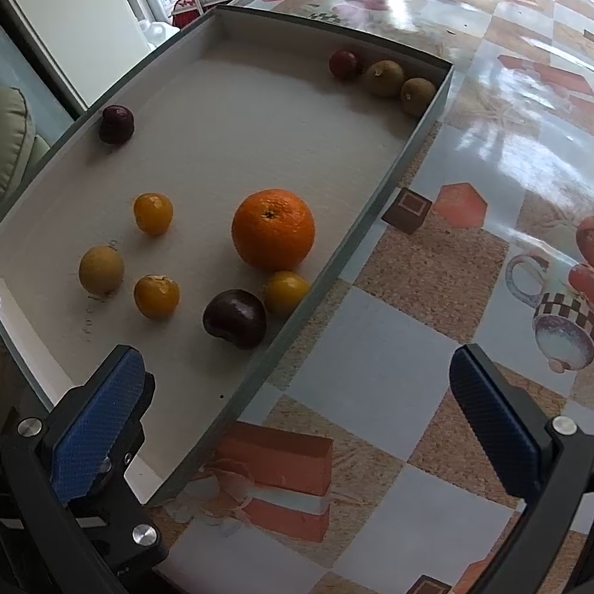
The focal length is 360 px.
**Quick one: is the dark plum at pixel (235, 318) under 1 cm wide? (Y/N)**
N

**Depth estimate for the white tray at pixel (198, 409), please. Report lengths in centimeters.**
15.8 cm

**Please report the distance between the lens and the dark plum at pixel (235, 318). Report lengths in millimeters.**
154 mm

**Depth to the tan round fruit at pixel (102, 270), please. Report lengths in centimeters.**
17.3 cm

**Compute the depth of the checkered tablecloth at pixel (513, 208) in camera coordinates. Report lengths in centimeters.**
18.6 cm

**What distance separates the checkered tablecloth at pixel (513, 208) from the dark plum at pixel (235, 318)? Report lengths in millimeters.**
165 mm

